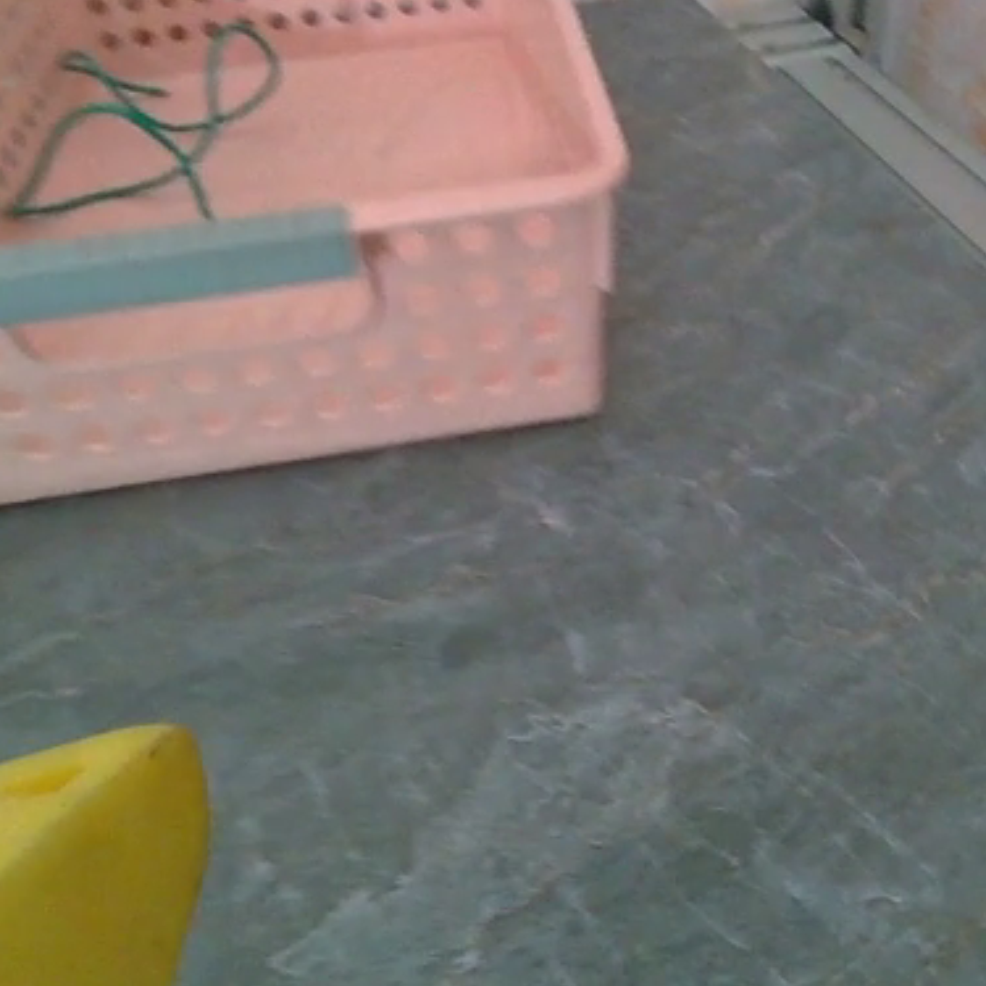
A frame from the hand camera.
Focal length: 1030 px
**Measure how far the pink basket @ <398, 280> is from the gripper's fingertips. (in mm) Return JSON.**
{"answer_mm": 168}

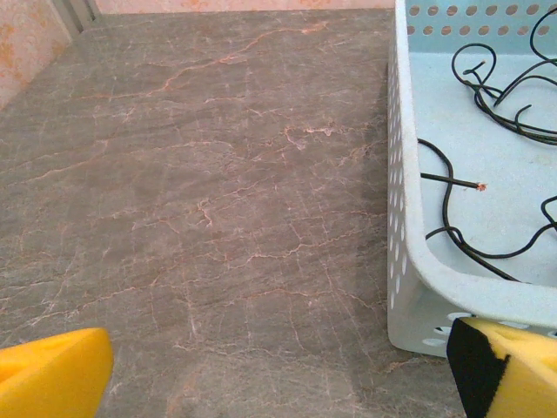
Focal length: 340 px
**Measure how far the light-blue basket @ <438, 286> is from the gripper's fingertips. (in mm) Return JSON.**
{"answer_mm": 44}

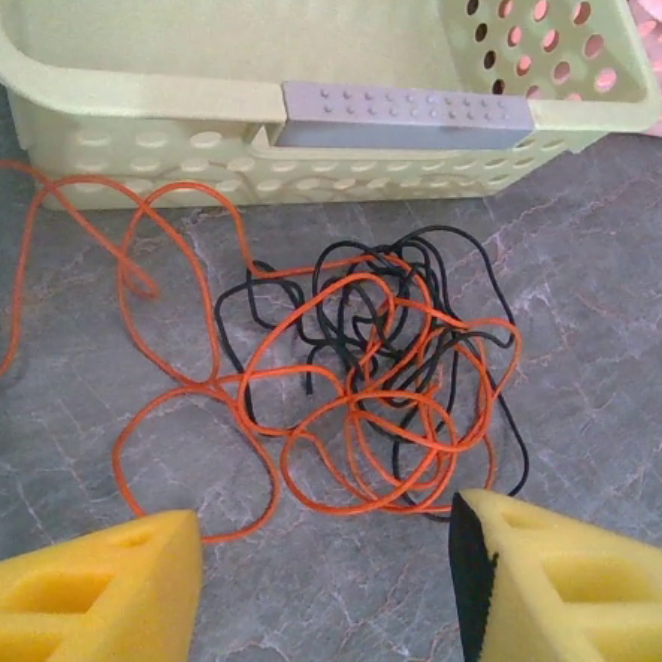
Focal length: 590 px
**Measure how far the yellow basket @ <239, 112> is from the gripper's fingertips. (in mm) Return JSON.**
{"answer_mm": 91}

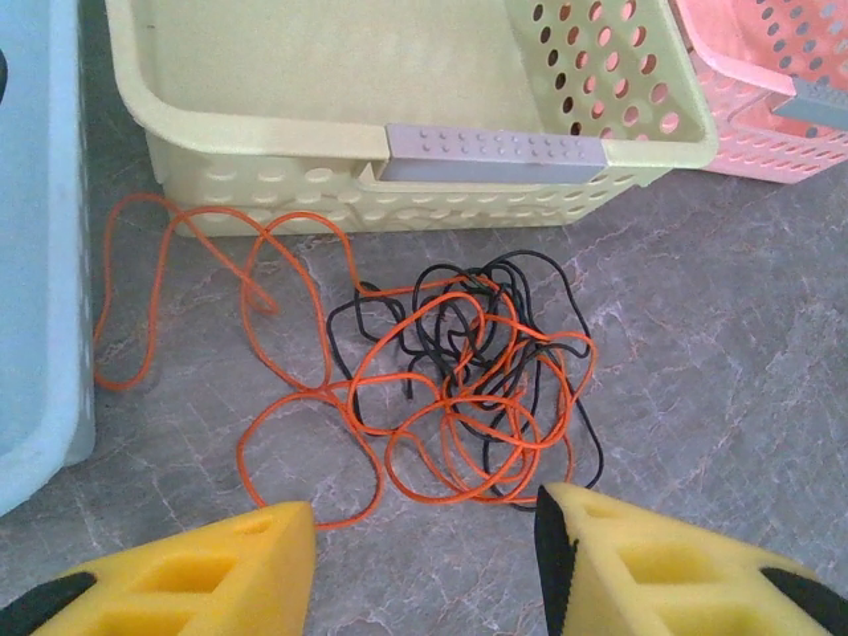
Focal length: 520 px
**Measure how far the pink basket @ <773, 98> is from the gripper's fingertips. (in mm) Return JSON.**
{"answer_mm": 264}

